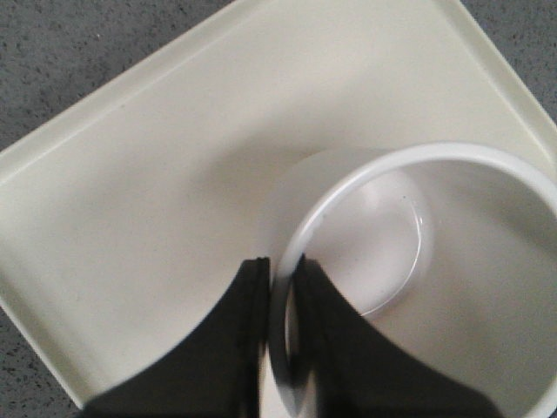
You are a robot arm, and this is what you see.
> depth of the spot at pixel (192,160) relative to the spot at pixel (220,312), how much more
6.0 inches
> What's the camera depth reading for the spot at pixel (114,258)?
9.0 inches
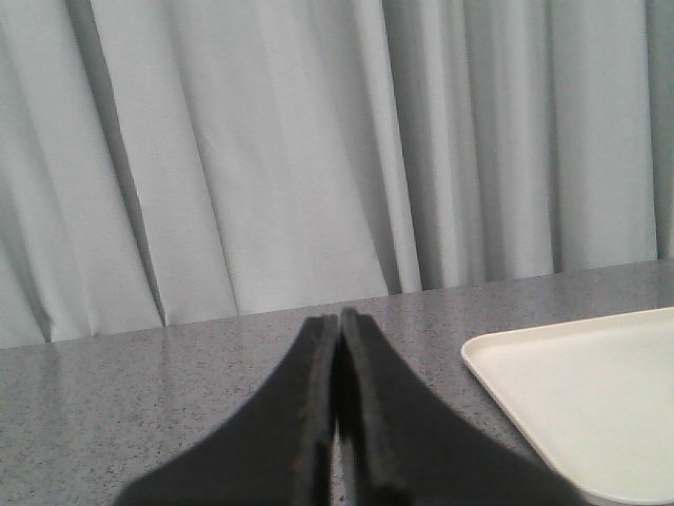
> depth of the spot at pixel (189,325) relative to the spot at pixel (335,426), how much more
20.7 inches
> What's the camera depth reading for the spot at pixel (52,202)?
24.0 inches
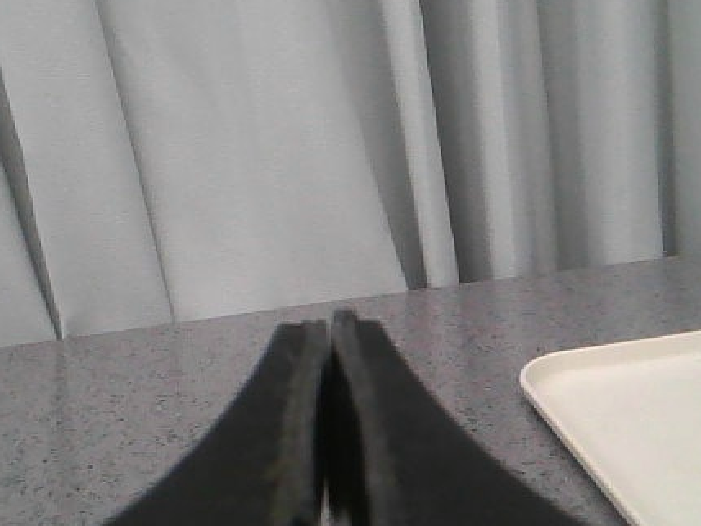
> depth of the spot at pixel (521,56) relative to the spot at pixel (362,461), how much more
22.5 inches
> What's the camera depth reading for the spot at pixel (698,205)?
27.7 inches
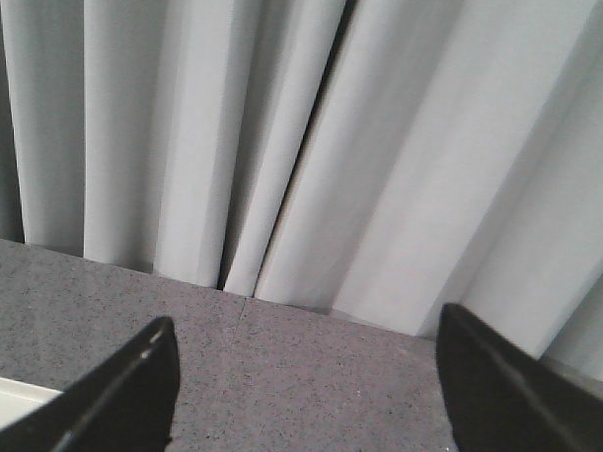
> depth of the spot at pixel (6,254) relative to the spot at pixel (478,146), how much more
4.1 inches
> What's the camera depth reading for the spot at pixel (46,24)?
20.9 inches
